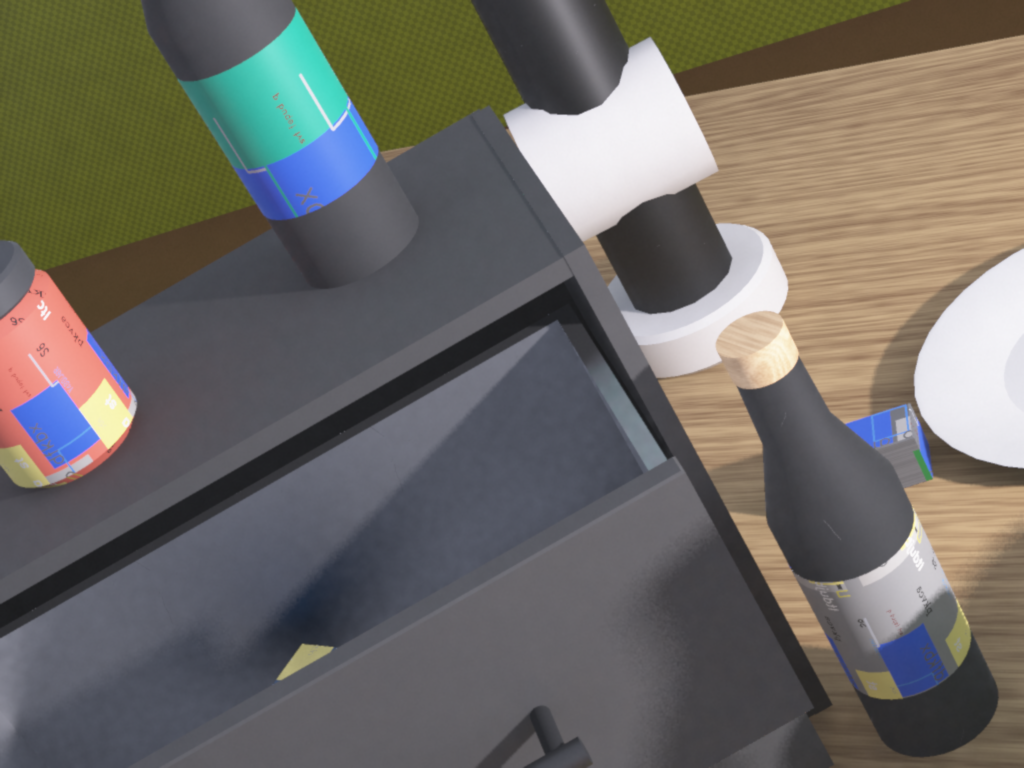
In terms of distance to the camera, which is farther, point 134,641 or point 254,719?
point 134,641

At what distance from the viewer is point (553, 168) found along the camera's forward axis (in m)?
1.19

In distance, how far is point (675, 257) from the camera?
4.062ft

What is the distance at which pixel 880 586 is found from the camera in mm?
868

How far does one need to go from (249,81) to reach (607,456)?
230 millimetres

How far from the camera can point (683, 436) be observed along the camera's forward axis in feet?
2.92

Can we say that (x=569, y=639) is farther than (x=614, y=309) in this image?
No

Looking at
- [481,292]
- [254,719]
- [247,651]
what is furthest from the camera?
[247,651]

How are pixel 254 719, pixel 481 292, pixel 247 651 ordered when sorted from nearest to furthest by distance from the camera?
pixel 254 719 → pixel 481 292 → pixel 247 651

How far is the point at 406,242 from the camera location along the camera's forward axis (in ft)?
3.00

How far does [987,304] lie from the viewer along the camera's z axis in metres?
1.15

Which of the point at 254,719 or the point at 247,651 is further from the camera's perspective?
the point at 247,651

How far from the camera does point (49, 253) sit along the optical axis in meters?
4.36

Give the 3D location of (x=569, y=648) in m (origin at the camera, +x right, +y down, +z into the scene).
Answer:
(0.021, 0.095, 0.725)

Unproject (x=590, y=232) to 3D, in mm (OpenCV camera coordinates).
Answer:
(48, -92, 1223)

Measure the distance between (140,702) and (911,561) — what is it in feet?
1.15

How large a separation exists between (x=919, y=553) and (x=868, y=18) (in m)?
2.79

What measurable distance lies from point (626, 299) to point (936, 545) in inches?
12.98

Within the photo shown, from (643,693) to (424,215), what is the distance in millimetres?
282

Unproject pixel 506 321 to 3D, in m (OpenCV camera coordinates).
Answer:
(-0.003, -0.032, 1.047)

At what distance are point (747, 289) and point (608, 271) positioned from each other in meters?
0.18

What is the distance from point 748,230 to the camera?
129.4 cm

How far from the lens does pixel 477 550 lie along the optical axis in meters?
0.92
